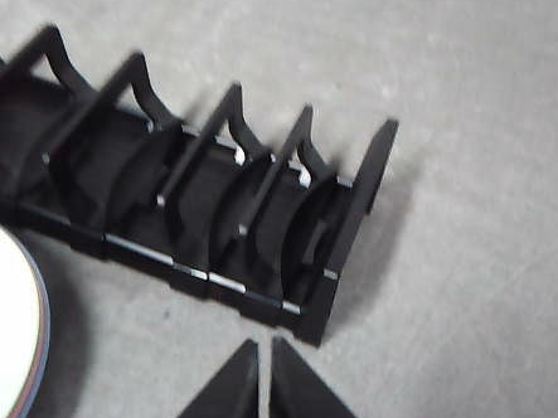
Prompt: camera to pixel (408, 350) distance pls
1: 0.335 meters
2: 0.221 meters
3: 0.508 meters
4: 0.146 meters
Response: 1: 0.335 meters

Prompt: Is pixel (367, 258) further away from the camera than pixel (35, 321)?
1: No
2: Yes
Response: 2: Yes

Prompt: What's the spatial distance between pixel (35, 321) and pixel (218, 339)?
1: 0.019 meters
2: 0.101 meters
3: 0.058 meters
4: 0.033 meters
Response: 2: 0.101 meters

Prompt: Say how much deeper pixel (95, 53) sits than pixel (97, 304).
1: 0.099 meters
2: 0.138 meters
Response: 2: 0.138 meters

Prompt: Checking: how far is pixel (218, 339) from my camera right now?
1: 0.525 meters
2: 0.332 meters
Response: 2: 0.332 meters

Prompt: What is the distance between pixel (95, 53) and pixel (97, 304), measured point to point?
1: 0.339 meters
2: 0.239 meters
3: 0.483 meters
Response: 2: 0.239 meters

